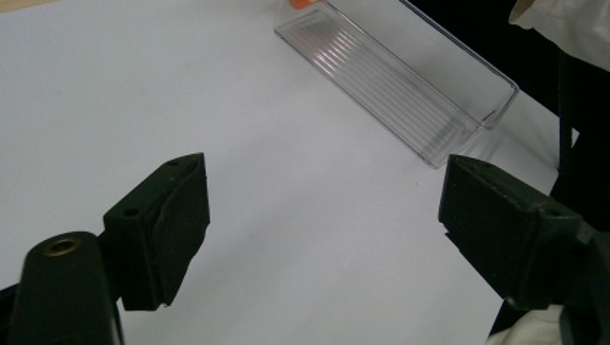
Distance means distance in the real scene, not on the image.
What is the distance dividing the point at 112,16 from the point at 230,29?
0.391ft

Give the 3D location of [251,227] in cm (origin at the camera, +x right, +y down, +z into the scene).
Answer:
(-4.3, 4.4, 24.7)

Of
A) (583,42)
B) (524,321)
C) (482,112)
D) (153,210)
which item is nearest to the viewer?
(153,210)

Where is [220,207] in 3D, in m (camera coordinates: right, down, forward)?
(-0.067, 0.028, 0.249)

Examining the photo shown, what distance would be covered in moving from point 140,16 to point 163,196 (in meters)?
0.338

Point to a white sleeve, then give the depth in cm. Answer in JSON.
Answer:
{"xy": [568, 28], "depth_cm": 29.1}

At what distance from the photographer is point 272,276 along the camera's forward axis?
0.233 metres

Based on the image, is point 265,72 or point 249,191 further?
point 265,72

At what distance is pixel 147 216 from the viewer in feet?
0.224

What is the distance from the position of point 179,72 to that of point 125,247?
278mm

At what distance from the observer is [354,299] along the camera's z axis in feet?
0.788

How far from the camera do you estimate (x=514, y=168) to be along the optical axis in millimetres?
368

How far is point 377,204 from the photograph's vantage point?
29.0cm

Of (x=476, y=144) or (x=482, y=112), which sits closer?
(x=476, y=144)

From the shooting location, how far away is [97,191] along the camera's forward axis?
0.229m

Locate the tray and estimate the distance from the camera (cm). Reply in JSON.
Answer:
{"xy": [402, 86], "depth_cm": 38.5}

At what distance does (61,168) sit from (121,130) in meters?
0.052

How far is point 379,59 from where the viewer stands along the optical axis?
15.79 inches

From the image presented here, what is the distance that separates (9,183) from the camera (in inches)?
8.52
